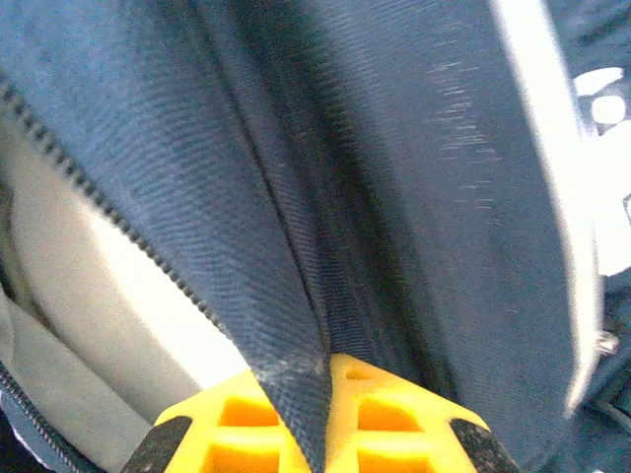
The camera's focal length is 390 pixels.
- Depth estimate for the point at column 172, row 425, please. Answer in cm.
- 6.1 centimetres
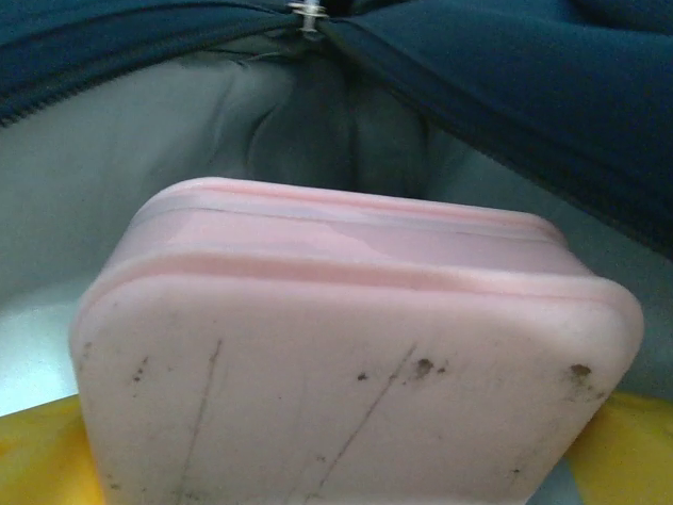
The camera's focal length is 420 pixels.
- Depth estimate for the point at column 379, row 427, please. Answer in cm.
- 7.1 centimetres
